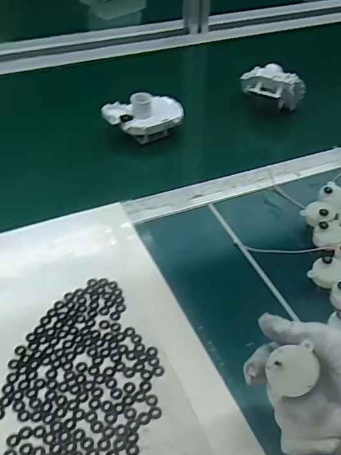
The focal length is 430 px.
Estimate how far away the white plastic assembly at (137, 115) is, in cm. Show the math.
Opposite edges: (112, 126), (177, 101)
Actual span ≈ 9.7 cm
Apparent span = √((177 − 112)² + (126 − 101)²) = 70 px
Distance from the camera = focal length × actual span ÷ apparent span = 430 × 9.7 ÷ 70 = 59.6 cm
